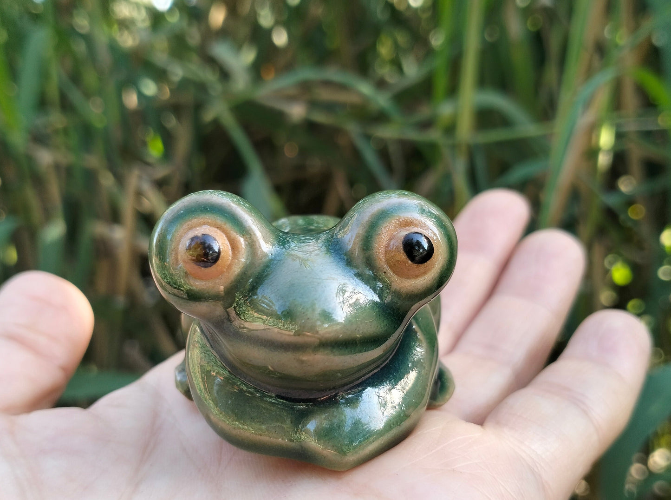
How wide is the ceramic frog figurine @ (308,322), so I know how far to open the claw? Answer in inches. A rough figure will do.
2 inches
